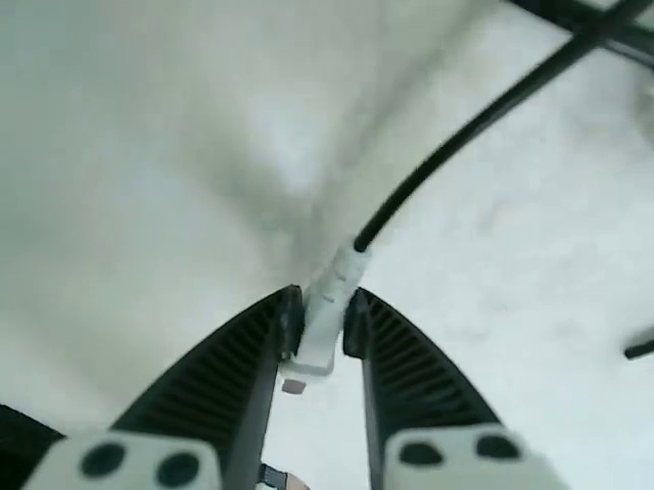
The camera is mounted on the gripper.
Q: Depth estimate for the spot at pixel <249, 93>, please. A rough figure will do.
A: 0.10 m.
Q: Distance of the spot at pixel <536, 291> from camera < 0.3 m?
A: Yep.
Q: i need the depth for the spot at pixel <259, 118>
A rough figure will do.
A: 0.11 m.
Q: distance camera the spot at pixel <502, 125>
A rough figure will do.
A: 0.10 m.
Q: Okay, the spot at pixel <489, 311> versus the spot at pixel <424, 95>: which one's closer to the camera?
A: The spot at pixel <424, 95>.
